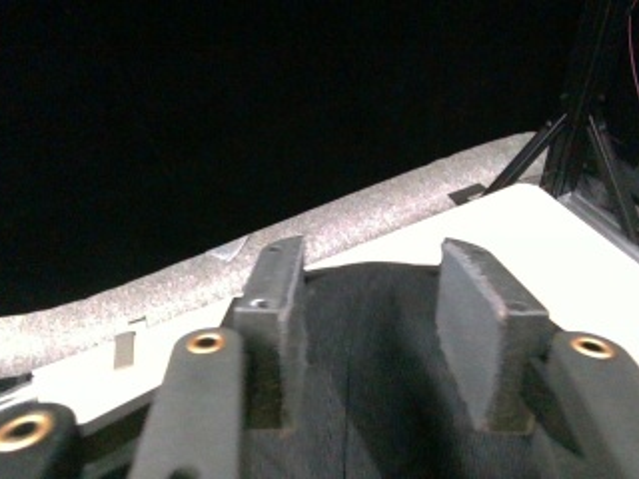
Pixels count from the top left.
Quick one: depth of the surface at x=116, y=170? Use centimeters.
96.9 centimeters
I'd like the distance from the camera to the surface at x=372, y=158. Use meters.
1.172 meters
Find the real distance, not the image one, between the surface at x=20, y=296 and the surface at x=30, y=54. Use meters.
0.648 meters
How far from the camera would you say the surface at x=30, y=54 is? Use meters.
0.779 meters
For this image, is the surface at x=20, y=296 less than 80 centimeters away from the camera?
No
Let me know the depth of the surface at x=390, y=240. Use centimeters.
50.9 centimeters
